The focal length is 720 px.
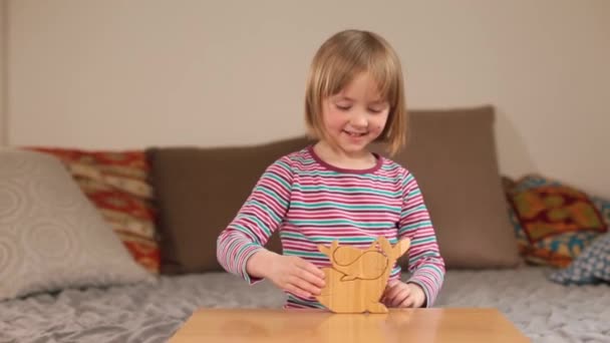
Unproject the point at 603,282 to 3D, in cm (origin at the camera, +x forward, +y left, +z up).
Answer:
(183, -76, -28)

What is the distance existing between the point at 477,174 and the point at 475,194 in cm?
7

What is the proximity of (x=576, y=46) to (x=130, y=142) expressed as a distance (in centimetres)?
152

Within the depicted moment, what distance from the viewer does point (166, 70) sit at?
2.36 m

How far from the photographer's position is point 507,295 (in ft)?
5.52

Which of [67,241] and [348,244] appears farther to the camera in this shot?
[67,241]

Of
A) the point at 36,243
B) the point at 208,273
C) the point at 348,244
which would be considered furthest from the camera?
the point at 208,273

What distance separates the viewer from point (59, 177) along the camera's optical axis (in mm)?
1846

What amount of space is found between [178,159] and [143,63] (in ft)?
1.41

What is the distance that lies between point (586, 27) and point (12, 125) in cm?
193

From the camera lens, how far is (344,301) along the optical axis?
949 mm

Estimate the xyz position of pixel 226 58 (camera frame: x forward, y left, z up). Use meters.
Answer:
(2.37, 0.26, 0.37)

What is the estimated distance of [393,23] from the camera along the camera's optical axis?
2383 mm

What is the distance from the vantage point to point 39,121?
2.35 metres

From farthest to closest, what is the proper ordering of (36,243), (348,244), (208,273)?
(208,273) → (36,243) → (348,244)

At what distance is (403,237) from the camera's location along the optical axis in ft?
4.00

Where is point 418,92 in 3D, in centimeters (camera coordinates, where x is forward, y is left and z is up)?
(240, -38, 26)

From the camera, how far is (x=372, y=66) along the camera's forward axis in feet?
3.65

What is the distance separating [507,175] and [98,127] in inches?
54.0

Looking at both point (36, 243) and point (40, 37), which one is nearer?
point (36, 243)

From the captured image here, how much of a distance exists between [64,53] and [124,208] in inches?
24.5

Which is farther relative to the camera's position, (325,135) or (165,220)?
(165,220)

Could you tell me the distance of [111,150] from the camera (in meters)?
2.31
